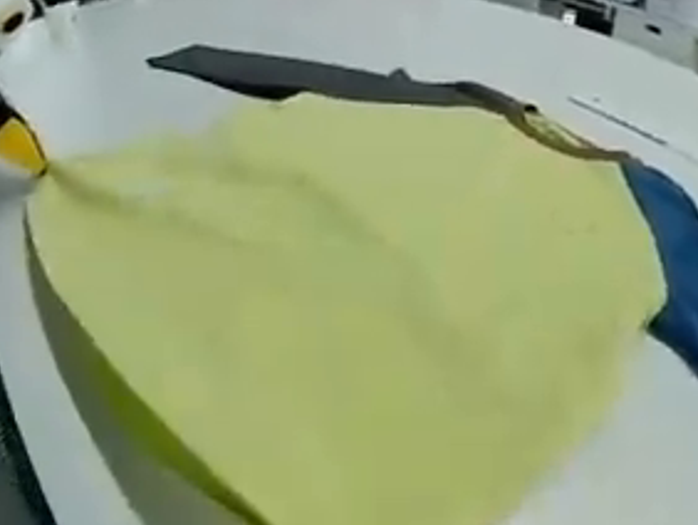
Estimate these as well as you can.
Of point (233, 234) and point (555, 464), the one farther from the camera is point (233, 234).
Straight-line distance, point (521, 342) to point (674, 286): 0.116 m.
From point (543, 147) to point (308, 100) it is 0.202 m.
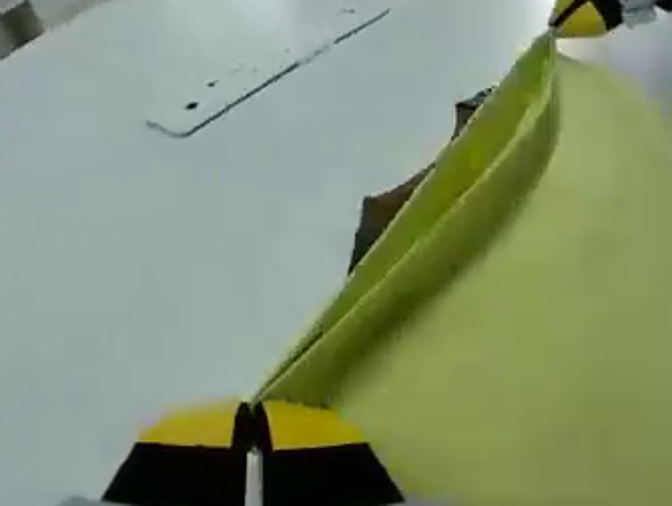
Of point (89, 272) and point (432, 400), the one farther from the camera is point (89, 272).
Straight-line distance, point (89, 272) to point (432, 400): 0.178 m.
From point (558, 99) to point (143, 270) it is 0.292 m.
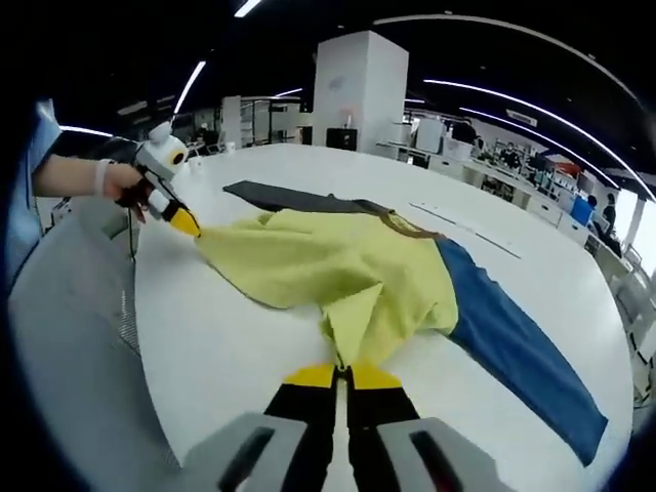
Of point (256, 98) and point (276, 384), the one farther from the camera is point (256, 98).
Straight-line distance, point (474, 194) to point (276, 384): 0.880 m.
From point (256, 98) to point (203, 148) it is 2.106 m.
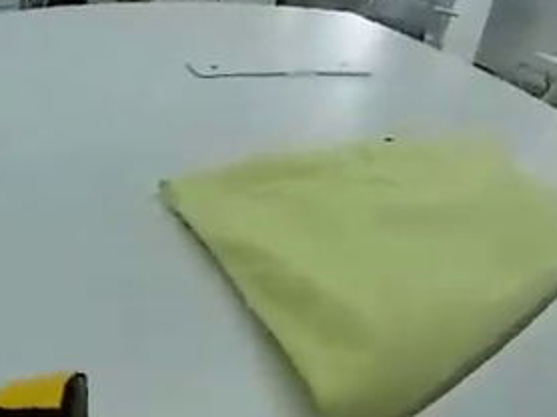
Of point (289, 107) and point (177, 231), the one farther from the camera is point (289, 107).
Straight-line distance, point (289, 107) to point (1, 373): 0.385 m.
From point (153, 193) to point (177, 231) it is 0.045 m.
